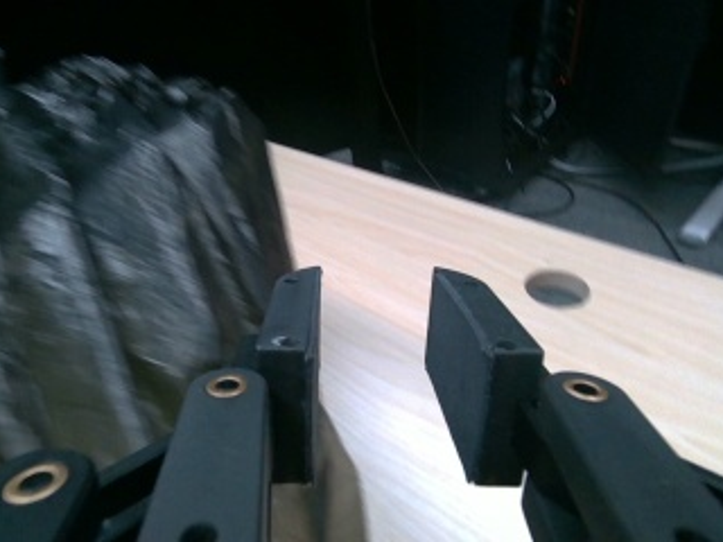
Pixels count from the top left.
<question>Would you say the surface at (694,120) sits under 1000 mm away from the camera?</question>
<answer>Nope.</answer>
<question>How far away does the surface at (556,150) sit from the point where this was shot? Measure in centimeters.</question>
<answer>195.3 cm.</answer>
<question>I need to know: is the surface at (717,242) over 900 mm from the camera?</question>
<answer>Yep.</answer>
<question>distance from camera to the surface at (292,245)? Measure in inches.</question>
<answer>19.8 in.</answer>
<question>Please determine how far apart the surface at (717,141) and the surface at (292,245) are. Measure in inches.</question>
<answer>83.2 in.</answer>
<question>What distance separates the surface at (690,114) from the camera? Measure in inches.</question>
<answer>77.7 in.</answer>
